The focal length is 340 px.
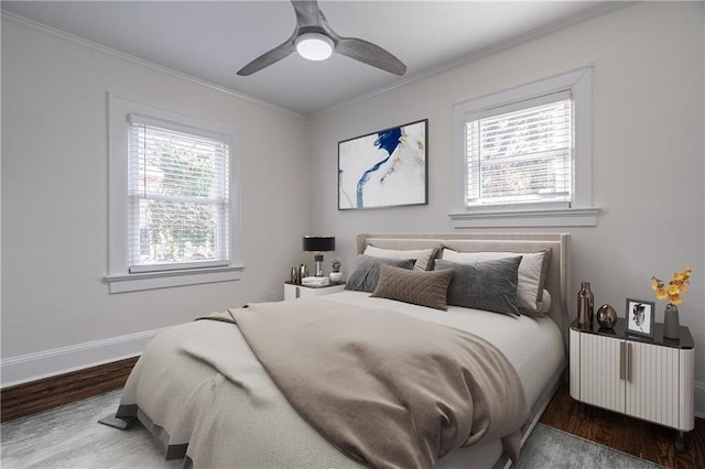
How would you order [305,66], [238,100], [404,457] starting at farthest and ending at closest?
[238,100] > [305,66] > [404,457]

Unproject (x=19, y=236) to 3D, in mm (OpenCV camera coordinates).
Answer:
(-2581, 13, 2602)

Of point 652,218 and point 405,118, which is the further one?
point 405,118

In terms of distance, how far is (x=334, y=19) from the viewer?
255cm

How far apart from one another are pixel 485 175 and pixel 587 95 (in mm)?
925

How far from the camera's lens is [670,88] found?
7.28 feet

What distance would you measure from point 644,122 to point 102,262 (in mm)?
4416

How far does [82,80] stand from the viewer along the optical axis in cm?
289

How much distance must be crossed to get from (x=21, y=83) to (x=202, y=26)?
145cm

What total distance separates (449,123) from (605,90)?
47.9 inches

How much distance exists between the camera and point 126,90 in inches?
123

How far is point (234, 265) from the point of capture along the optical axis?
154 inches

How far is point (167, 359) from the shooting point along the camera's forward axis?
65.8 inches

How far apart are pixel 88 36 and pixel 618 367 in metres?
4.56

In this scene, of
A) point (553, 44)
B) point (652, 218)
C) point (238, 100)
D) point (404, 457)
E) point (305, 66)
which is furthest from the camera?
point (238, 100)

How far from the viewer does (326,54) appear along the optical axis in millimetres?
2057

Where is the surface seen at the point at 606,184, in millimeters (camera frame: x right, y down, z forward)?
(1851, -365, 2449)

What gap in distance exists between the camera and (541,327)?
88.3 inches

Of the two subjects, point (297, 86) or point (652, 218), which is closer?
point (652, 218)

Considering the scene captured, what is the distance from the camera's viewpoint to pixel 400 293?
2.59 m

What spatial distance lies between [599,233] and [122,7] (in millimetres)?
3858

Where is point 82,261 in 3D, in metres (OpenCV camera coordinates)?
(-2.33, 0.23, 2.89)

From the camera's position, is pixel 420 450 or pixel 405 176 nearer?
pixel 420 450
